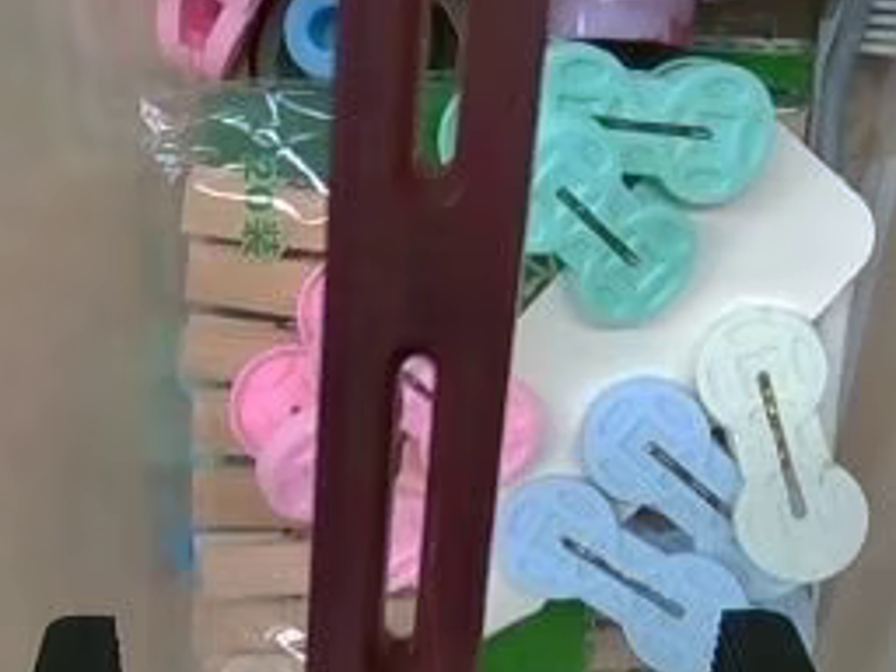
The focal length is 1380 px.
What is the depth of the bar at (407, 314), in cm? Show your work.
True size ≈ 1.6 cm
Opposite edges: (327, 310), (512, 320)
Size in pixels = √((512 − 327)² + (320 − 310)²) = 185 px
Distance from the camera = focal length × true size / size in pixels = 1380 × 1.6 / 185 = 11.9 cm
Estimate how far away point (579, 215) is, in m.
0.232
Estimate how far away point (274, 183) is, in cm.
25.9
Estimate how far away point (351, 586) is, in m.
0.135
